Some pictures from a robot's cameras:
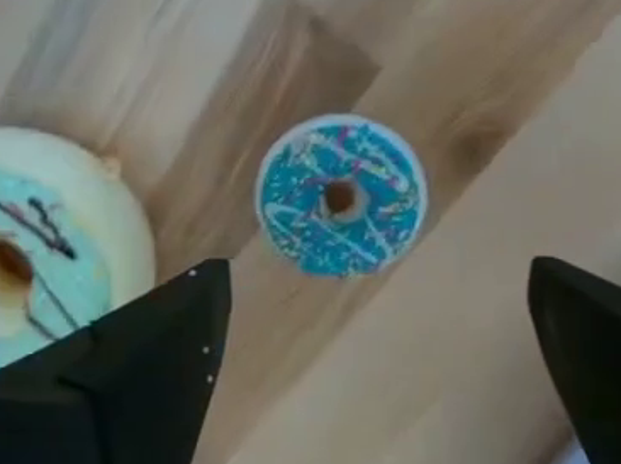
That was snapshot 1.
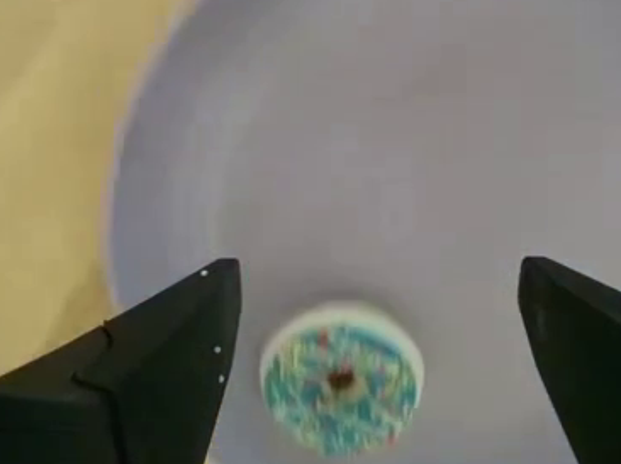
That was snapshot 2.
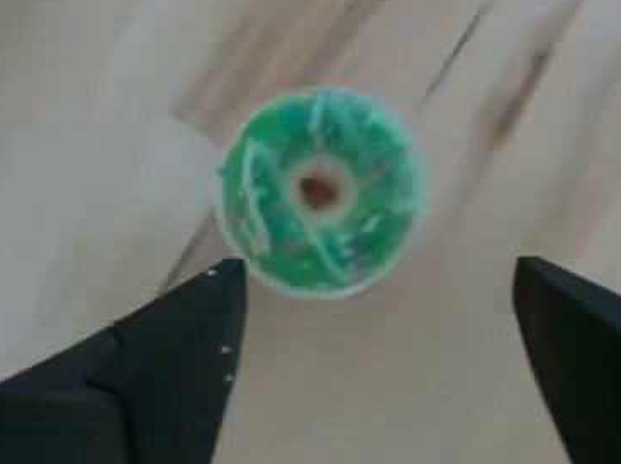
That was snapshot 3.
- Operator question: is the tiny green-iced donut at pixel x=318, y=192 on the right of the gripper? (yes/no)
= No.
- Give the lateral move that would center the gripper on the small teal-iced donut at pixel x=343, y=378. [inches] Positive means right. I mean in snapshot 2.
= -0.3
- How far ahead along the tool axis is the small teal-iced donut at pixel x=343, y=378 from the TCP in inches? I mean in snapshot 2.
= 1.4
